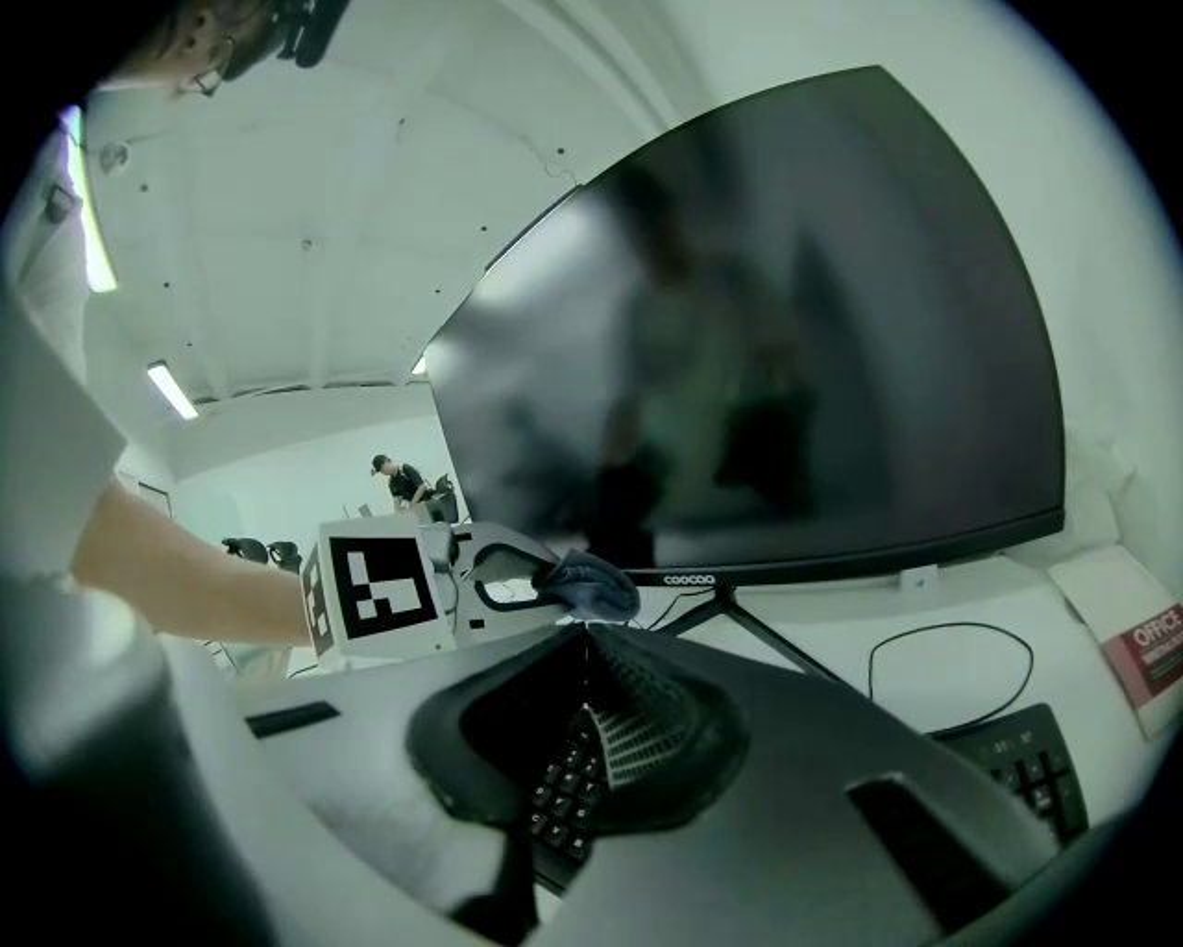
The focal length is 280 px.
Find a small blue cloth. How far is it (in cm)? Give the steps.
Pixel: (597, 592)
Edges: (552, 570), (636, 612)
Apparent size = sqrt((636 - 552)^2 + (612 - 570)^2) = 94 px
Actual size ≈ 7.9 cm
Distance from the camera = focal length * actual size / apparent size = 280 * 7.9 / 94 = 23.5 cm
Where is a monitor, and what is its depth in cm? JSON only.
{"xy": [766, 354], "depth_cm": 15.2}
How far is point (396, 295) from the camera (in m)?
2.523
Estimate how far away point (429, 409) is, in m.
4.717
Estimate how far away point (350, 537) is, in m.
0.113
